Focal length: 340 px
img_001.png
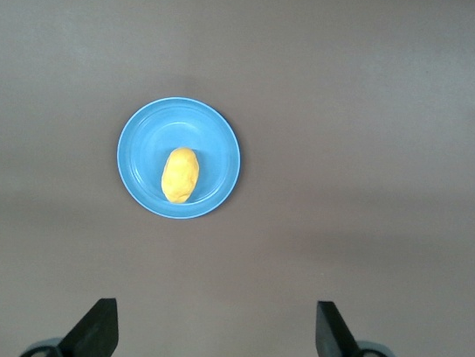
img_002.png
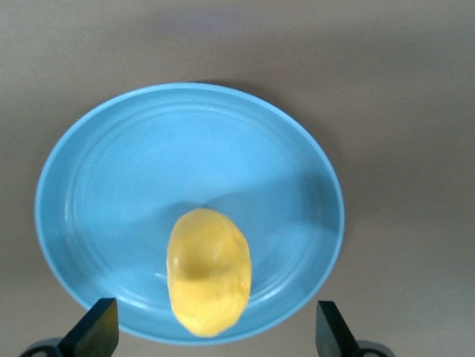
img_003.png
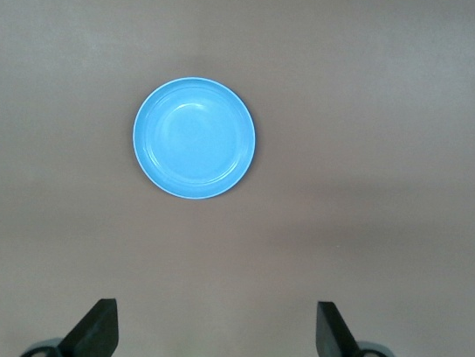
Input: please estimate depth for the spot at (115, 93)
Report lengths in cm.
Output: 55.8
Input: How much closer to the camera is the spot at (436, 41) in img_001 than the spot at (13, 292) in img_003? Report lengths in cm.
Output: 10.1
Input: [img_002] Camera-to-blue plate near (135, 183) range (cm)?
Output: 22.6
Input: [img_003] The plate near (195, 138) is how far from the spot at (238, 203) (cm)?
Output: 13.7
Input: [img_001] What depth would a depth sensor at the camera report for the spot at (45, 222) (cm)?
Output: 60.0
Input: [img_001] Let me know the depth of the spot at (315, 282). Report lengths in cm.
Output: 61.7
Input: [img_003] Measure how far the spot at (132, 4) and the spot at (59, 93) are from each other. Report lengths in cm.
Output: 18.4
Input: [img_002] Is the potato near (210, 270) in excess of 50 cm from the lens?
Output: Nope.
